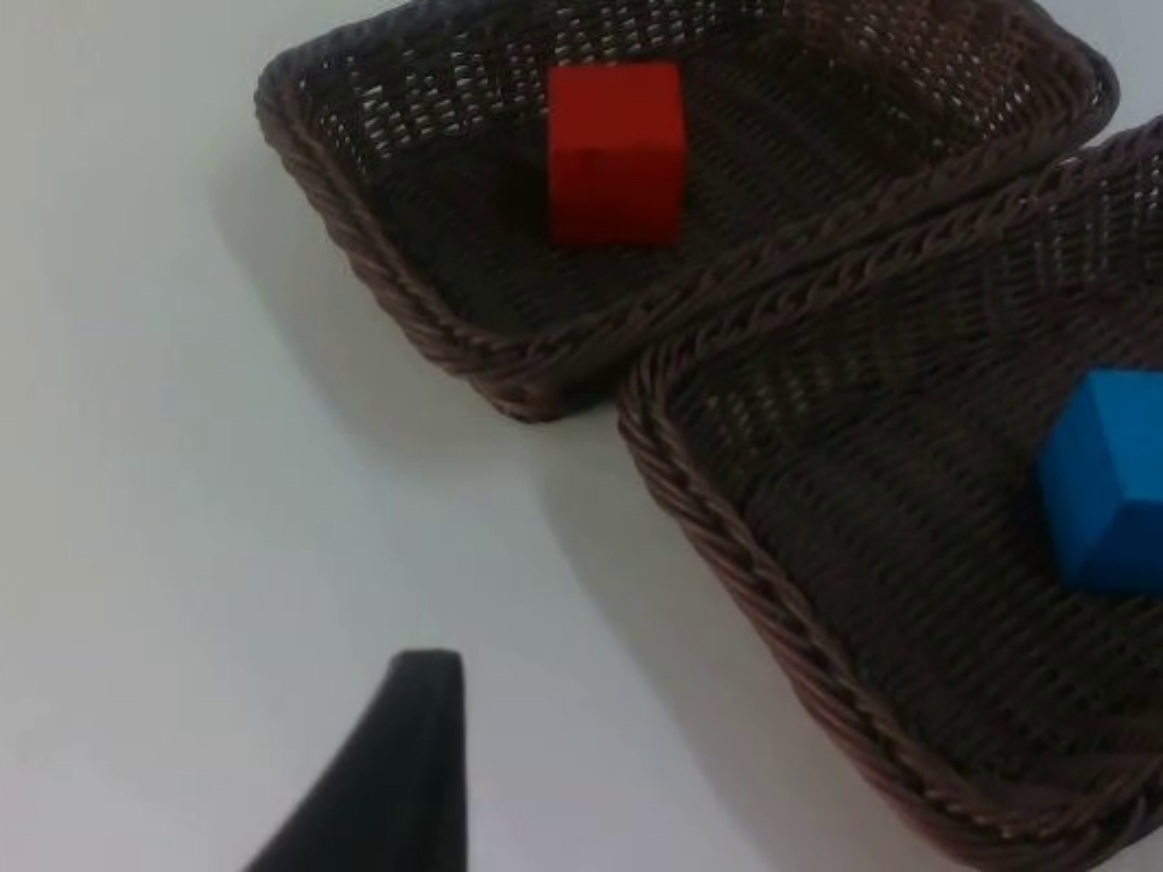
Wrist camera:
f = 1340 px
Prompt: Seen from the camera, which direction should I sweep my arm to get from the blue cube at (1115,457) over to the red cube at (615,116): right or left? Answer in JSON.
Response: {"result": "left"}

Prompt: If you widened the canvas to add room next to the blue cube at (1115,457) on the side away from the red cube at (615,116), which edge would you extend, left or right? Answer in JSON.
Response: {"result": "right"}

